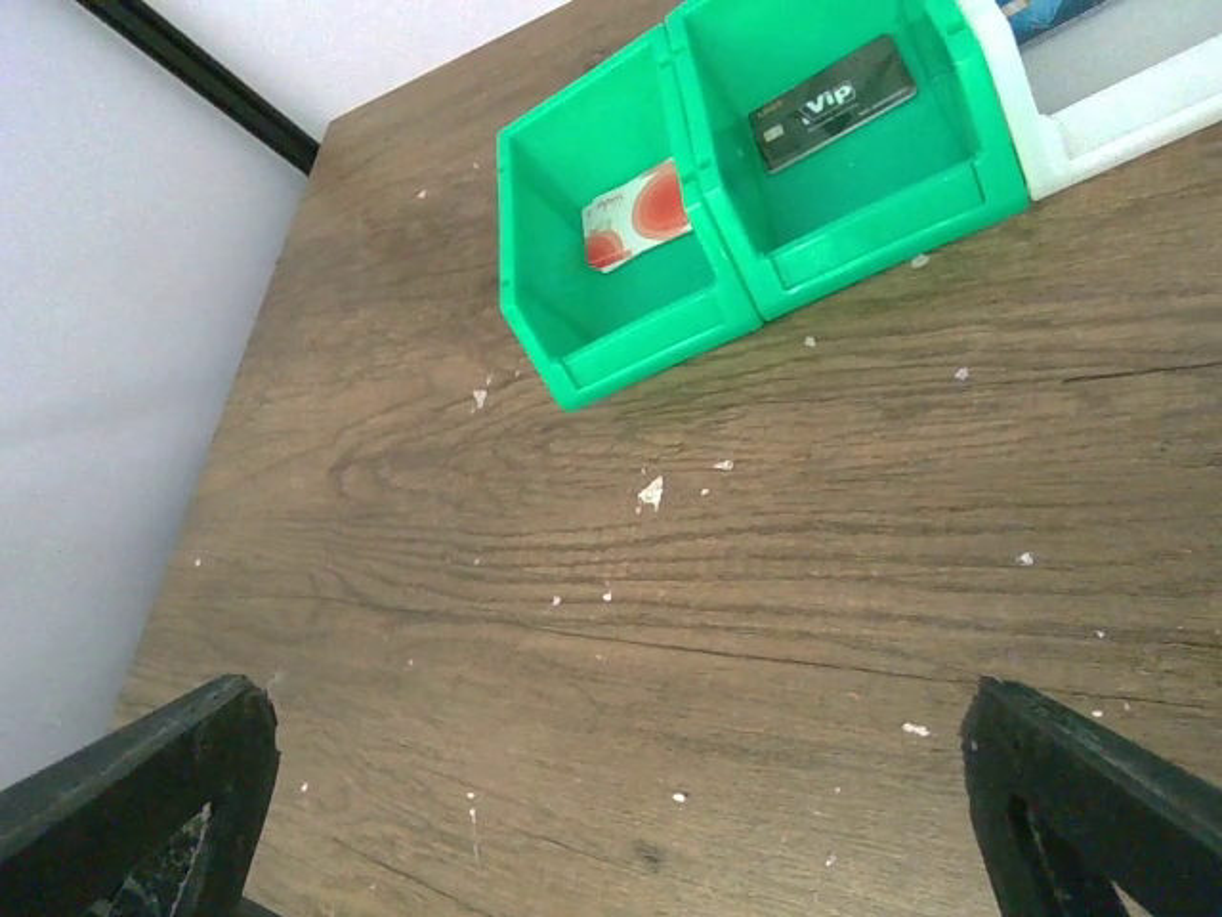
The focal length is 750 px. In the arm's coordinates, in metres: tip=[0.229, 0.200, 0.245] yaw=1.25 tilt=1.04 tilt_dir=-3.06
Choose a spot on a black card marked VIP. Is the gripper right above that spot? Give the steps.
Black card marked VIP: at (833, 104)
Spot straight below the gripper: (977, 801)
Gap right in the picture ≈ 0.002 m
Gap up in the picture ≈ 0.354 m
Picture right, in the arm's axes = (cos(yaw), sin(yaw)) = (cos(1.25), sin(1.25)) = (0.315, 0.949)
Picture up, in the arm's axes = (-sin(yaw), cos(yaw)) = (-0.949, 0.315)
Move = gap right × picture right + gap up × picture up = 0.002 × (0.315, 0.949) + 0.354 × (-0.949, 0.315) = (-0.335, 0.113) m
Target = tip + move = (0.229, 0.200) + (-0.335, 0.113) = (-0.106, 0.313) m
Distance to move = √((-0.335)² + 0.113²) = 0.354 m
Lined up (within 0.02 m)? 0.354 ≥ 0.02, so no
